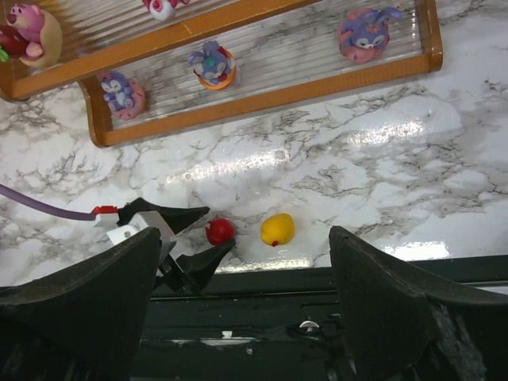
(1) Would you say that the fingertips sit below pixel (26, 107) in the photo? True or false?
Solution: true
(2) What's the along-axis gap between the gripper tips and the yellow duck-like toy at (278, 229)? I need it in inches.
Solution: 5.1 in
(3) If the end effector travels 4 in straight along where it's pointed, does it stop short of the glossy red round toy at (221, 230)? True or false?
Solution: true
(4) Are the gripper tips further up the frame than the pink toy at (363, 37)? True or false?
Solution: false
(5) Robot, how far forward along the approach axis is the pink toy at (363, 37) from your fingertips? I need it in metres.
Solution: 0.255 m
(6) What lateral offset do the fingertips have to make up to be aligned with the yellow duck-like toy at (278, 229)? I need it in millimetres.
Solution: right: 34 mm
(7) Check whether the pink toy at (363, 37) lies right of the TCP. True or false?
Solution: true
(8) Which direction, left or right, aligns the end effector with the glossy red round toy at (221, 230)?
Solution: left
